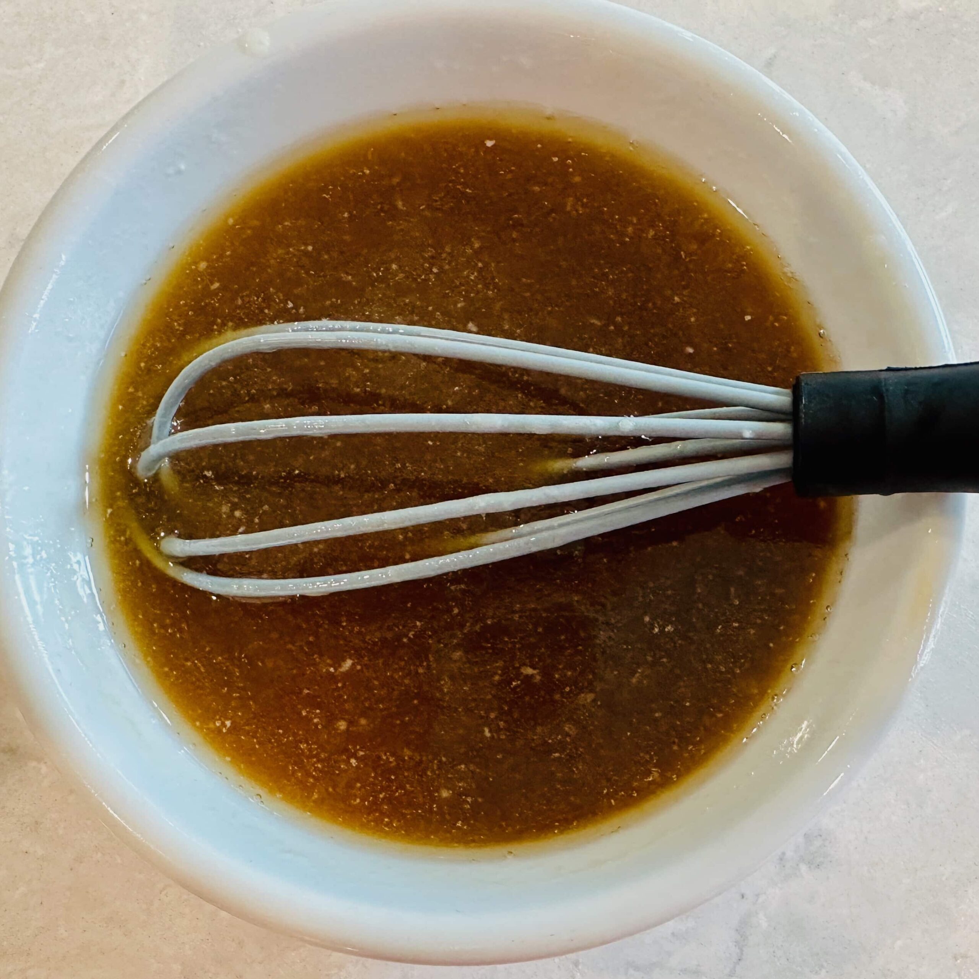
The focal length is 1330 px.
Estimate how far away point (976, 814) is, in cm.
21.3
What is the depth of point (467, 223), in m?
0.21
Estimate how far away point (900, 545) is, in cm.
19.0
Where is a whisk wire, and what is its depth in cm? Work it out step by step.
Pixel: (669, 487)
Endpoints: (135, 467), (791, 438)
Apparent size = √((791 − 135)² + (467 − 438)²) = 657 px
Real size ≈ 9.6 cm
Depth = focal length × real size ÷ apparent size = 1330 × 9.6 ÷ 657 = 19.4 cm
